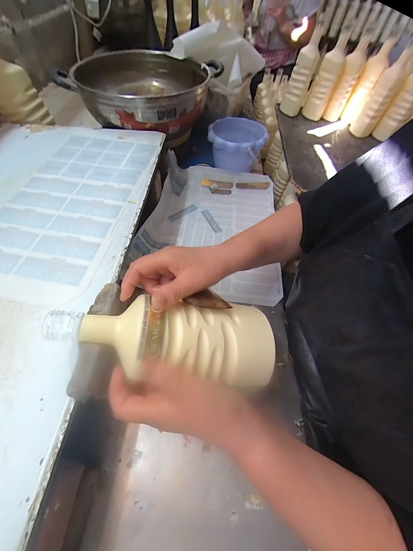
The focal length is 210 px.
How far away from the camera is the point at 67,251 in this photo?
31.4 centimetres

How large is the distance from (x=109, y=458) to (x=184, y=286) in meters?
0.266

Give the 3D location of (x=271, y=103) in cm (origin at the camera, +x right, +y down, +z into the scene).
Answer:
(39.2, -103.4, 128.2)

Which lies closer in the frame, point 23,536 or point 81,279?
point 23,536

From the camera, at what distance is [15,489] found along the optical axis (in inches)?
7.34

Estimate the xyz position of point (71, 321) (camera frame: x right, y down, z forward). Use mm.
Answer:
(-141, 48, 223)

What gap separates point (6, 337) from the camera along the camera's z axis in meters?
0.252

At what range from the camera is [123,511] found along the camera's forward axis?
0.267 m

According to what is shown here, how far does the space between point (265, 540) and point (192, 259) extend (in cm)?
34.8

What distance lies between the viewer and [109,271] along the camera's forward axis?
299 millimetres

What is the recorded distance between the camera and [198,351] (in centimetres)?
22.8

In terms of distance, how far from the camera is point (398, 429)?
0.190m

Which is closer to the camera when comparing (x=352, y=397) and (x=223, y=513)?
(x=352, y=397)

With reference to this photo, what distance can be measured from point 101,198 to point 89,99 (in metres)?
0.294

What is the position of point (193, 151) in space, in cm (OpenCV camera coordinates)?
(-4.3, -39.1, 67.3)

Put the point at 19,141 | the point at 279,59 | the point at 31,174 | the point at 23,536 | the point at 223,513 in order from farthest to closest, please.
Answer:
the point at 279,59 > the point at 19,141 > the point at 31,174 > the point at 223,513 > the point at 23,536

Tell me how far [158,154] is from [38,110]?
354 mm

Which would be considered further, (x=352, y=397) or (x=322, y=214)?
(x=322, y=214)

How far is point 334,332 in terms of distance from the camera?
0.246m

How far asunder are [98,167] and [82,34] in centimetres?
89.8

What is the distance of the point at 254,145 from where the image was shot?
21.13 inches

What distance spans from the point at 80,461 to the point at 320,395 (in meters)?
0.317

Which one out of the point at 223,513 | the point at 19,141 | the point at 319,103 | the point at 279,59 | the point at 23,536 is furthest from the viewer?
the point at 279,59
